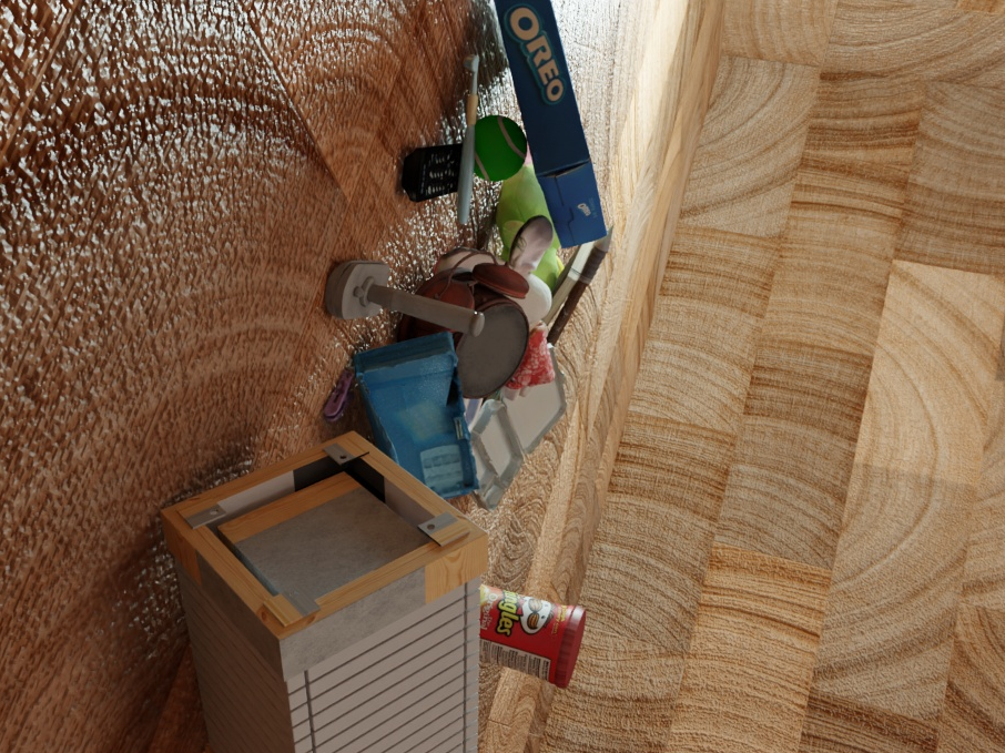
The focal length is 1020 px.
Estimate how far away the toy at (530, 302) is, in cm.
108.4
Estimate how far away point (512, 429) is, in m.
1.236
